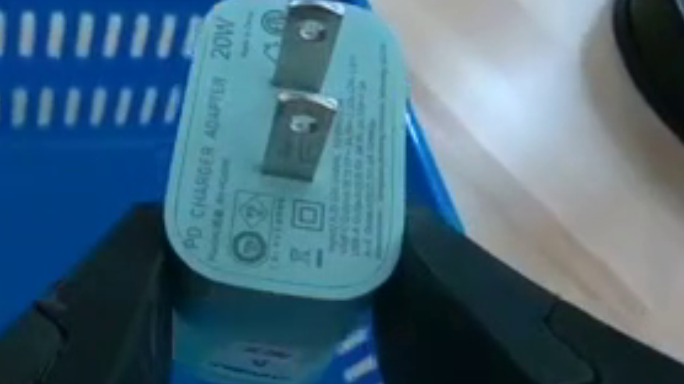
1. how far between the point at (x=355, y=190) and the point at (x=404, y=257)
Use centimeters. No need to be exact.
Approx. 1 cm.
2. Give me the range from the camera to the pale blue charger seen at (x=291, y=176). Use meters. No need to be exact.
Approx. 0.10 m.
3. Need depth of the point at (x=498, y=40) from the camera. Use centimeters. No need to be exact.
Approx. 32 cm.
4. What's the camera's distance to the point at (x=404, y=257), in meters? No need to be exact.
Approx. 0.09 m.
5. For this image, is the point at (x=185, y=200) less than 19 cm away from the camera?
Yes.
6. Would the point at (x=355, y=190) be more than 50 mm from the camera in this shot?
Yes.
